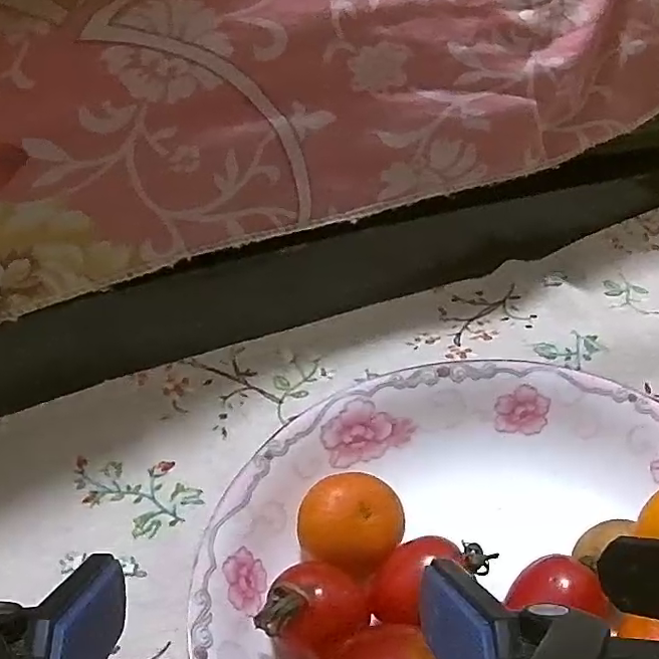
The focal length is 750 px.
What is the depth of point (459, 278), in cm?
32.2
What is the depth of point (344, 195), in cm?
27.5
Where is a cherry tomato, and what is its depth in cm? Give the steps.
Position in the image: (315, 607)
Endpoints: (288, 647), (343, 572)
Span in pixels = sqrt((343 - 288)**2 + (647 - 572)**2) = 93 px
Real span ~ 2.4 cm
Distance from the camera = focal length * real span / span in pixels = 750 * 2.4 / 93 = 19.4 cm
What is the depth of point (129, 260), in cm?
25.8
